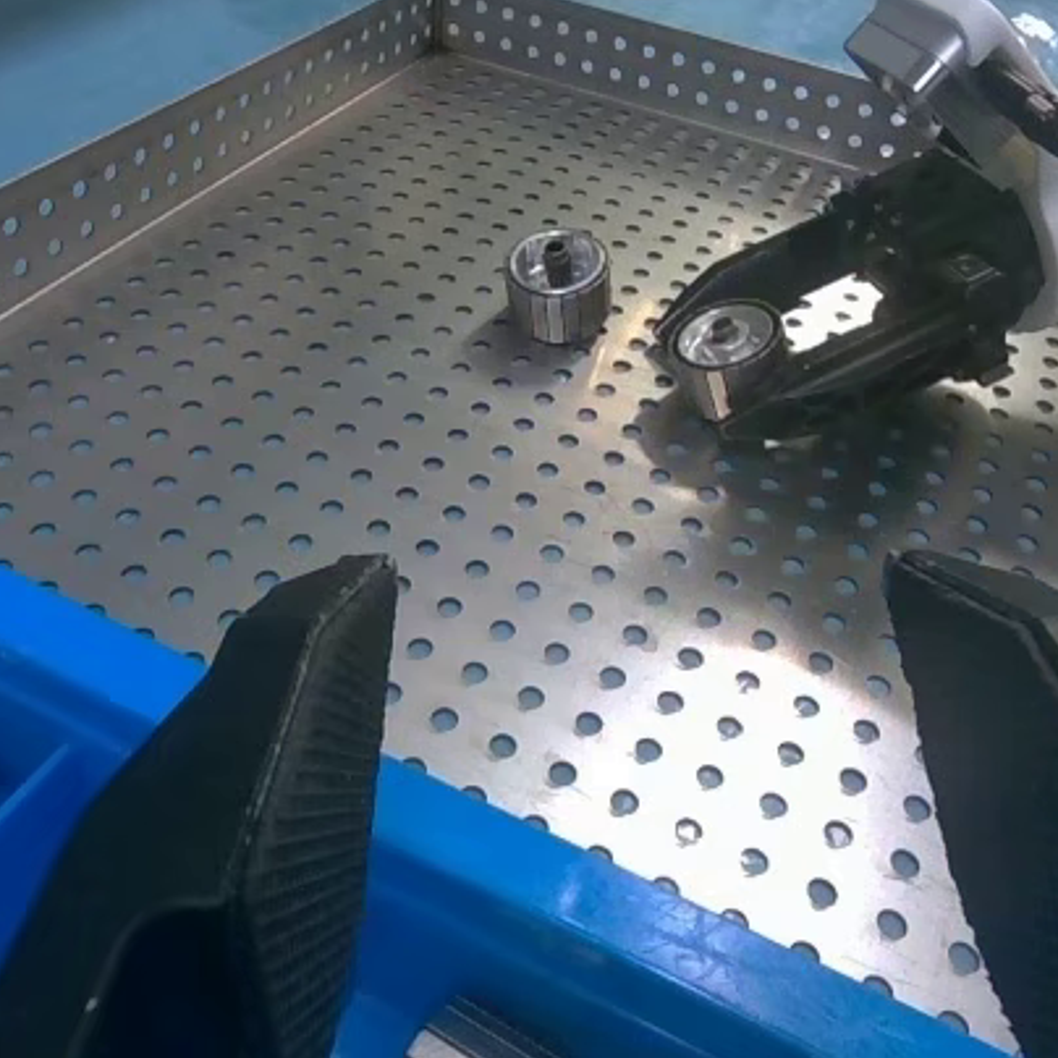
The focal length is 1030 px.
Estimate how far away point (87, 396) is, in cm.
30.2
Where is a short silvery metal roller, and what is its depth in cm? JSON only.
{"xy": [561, 268], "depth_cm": 33.0}
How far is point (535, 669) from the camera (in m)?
0.246
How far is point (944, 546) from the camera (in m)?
0.287
